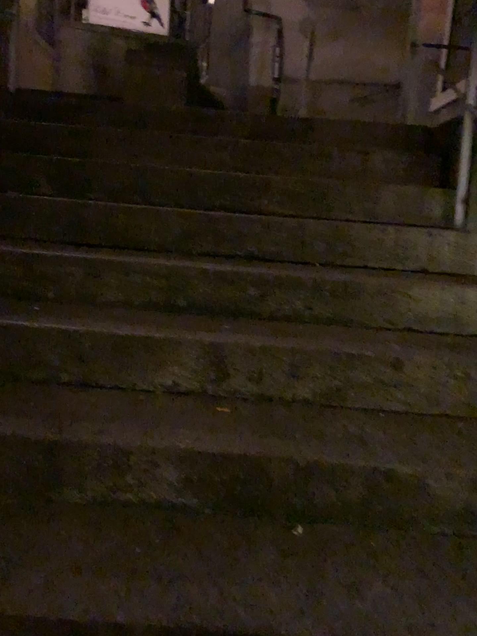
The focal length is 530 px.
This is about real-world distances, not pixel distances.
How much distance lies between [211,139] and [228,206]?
2.26ft

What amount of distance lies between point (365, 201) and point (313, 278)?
71cm

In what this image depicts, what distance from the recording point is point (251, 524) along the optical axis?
1178 mm

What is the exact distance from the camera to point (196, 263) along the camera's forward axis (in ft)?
5.76

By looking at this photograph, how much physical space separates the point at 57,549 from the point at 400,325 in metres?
1.19

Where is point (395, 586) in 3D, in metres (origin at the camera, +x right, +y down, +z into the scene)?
(0.31, 0.53, 1.02)

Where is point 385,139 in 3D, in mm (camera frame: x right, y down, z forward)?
(805, -938, 2875)

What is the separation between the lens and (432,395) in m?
1.47

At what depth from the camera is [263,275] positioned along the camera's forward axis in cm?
176

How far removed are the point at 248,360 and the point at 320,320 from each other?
35cm

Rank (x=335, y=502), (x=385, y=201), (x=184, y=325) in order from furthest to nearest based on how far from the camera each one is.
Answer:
1. (x=385, y=201)
2. (x=184, y=325)
3. (x=335, y=502)

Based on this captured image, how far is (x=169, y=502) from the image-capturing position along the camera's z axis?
1.20 metres

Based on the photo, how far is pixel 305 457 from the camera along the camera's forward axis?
3.89 ft

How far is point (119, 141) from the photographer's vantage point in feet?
8.61

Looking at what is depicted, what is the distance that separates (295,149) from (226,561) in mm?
2088

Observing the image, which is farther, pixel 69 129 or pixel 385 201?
pixel 69 129

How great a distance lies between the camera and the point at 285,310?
1723 mm

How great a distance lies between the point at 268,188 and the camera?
230cm

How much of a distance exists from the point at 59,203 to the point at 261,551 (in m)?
1.60

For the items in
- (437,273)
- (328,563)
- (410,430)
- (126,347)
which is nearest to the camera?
(328,563)

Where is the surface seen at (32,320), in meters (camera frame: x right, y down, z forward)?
(-0.60, 0.03, 1.53)

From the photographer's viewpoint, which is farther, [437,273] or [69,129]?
[69,129]

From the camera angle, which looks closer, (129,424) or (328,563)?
(328,563)
